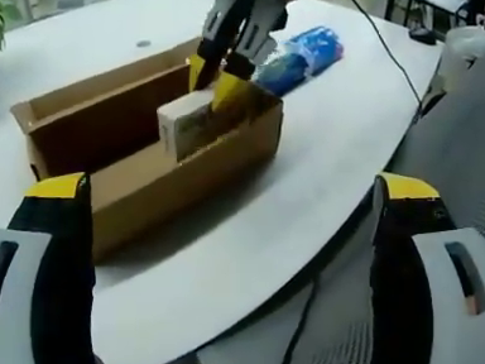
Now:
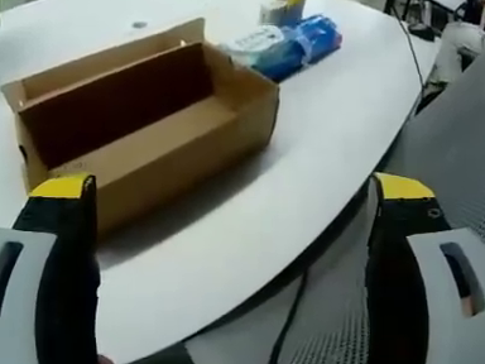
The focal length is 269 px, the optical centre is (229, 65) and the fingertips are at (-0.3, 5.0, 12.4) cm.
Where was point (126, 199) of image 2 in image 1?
[133, 215]
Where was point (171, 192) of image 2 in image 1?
[178, 207]
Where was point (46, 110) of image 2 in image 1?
[55, 130]
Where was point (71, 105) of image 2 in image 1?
[79, 124]
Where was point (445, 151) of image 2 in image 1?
[448, 152]
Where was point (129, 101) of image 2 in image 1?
[137, 119]
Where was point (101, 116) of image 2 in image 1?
[110, 135]
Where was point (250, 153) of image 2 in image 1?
[256, 166]
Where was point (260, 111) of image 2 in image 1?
[265, 125]
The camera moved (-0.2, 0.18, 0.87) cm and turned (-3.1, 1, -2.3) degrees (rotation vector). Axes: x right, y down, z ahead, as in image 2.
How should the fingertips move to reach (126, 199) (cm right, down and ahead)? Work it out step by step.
Same point in image 1: (133, 215)
Lens distortion: too large to triangulate
Depth ~ 21.5 cm
Right of the camera ~ -9.6 cm
Down from the camera ~ 12.5 cm
Offset = (right, down, depth) - fingertips = (-9.6, 12.5, 21.5) - (-0.3, 5.0, 12.4) = (-9.3, 7.5, 9.1) cm
Between the fingers? no
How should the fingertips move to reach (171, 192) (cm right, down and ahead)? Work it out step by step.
Same point in image 1: (178, 207)
Lens distortion: too large to triangulate
Depth ~ 25.6 cm
Right of the camera ~ -6.1 cm
Down from the camera ~ 13.4 cm
Offset = (right, down, depth) - fingertips = (-6.1, 13.4, 25.6) - (-0.3, 5.0, 12.4) = (-5.8, 8.4, 13.2) cm
Between the fingers? no
